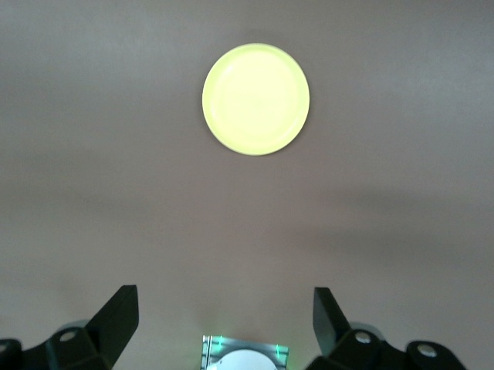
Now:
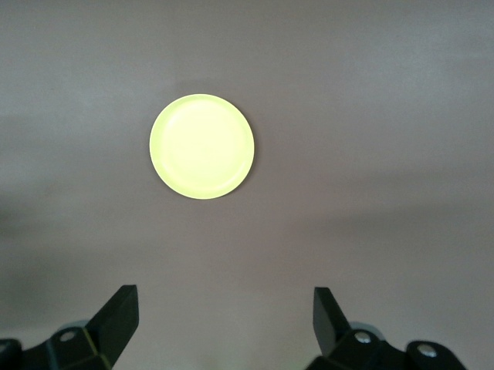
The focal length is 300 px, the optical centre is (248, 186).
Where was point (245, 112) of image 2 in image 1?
[307, 75]
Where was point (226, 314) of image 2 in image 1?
[235, 271]
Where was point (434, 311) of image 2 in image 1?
[433, 312]
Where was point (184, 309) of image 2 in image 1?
[195, 257]
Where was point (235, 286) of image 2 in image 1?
[250, 246]
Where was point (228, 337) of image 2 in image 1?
[231, 293]
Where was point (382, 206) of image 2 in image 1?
[414, 201]
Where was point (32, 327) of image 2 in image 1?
[44, 241]
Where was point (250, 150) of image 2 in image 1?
[300, 117]
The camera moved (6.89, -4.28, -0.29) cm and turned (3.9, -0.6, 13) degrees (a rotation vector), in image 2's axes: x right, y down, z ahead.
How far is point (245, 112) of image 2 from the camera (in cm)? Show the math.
Same point in image 1: (307, 75)
Lens distortion: small
Corrected for the turn = (307, 75) rotated by (-3.9, 0.6, -13) degrees = (285, 87)
Parallax in x = 285 − 245 = 40 px
Pixels from centre = 285 − 248 = 37 px
Depth = (focal length × move right − pixels from centre × move ahead) ÷ parallax = (300 × 6.89 − 37 × (-0.29)) ÷ 40 = (2067 − (-10.73)) ÷ 40 = 2077.73 ÷ 40 = 51.9 cm
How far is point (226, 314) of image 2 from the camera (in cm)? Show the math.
Same point in image 1: (235, 271)
Lens distortion: small
Corrected for the turn = (235, 271) rotated by (-3.9, 0.6, -13) degrees = (260, 294)
Parallax in x = 260 − 226 = 34 px
Pixels from centre = 260 − 248 = 12 px
Depth = (focal length × move right − pixels from centre × move ahead) ÷ parallax = (300 × 6.89 − 12 × (-0.29)) ÷ 34 = (2067 − (-3.48)) ÷ 34 = 2070.48 ÷ 34 = 60.9 cm
